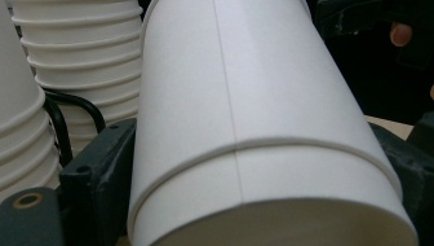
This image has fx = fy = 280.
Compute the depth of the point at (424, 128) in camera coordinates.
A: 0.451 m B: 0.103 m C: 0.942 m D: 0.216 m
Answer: B
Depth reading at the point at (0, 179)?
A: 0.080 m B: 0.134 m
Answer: B
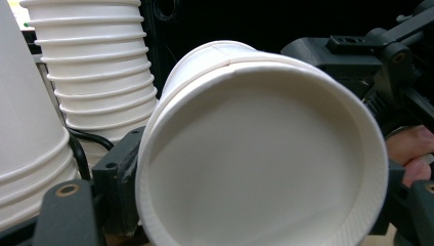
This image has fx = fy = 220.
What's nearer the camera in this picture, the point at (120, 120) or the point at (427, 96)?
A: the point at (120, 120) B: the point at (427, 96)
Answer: B
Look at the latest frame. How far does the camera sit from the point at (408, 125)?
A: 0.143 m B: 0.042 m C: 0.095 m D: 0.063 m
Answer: A
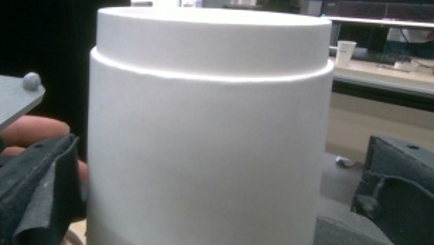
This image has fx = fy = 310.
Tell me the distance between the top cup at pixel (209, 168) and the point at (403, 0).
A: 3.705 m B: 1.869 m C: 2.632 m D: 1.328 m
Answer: B
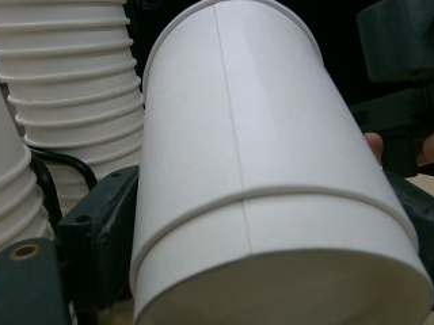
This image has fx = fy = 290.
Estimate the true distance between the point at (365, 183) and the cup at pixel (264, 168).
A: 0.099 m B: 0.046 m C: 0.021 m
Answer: C
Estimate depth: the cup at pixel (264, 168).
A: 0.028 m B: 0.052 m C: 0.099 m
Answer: B
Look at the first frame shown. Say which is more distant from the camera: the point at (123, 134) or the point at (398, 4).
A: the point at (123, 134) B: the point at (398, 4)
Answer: B
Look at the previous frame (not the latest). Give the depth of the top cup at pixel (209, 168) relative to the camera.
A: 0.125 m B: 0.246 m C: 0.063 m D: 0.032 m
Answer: C
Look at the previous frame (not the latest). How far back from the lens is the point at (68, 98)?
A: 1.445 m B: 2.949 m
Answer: A
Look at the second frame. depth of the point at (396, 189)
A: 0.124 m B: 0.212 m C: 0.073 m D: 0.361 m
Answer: C
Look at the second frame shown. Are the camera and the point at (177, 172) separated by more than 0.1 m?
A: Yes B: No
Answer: B
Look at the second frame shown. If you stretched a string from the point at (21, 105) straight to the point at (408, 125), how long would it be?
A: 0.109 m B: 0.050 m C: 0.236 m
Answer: C
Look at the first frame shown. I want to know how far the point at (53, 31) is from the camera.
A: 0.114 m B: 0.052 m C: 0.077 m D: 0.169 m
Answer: D
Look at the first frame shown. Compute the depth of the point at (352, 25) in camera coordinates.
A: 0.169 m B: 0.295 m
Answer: A
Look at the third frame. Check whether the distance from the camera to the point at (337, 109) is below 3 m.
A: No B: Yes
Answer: B
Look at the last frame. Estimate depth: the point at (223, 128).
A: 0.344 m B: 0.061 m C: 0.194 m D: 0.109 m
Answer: B
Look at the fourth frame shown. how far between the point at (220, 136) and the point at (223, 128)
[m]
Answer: 0.002 m
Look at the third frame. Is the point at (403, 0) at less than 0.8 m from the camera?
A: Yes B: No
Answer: B
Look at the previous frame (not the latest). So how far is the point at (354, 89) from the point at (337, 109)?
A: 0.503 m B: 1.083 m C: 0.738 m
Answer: A
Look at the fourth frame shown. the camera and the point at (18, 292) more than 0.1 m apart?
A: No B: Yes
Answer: A
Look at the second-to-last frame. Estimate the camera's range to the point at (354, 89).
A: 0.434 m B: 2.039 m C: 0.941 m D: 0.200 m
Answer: C
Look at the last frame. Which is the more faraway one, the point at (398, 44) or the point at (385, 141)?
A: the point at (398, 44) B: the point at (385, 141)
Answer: B
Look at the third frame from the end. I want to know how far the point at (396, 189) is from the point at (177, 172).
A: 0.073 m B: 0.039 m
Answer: A
